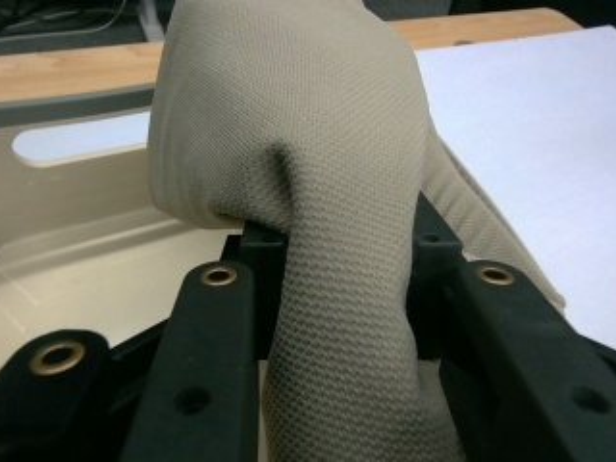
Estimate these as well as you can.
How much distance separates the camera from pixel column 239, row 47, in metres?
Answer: 0.095 metres, roughly.
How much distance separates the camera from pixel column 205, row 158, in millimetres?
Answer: That's 97 millimetres.
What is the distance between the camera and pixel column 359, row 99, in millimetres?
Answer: Around 92 millimetres.
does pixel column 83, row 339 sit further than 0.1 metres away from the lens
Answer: no
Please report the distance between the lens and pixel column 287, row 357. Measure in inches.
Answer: The camera is 3.0 inches from pixel column 287, row 357.
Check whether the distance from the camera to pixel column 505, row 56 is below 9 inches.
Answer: no
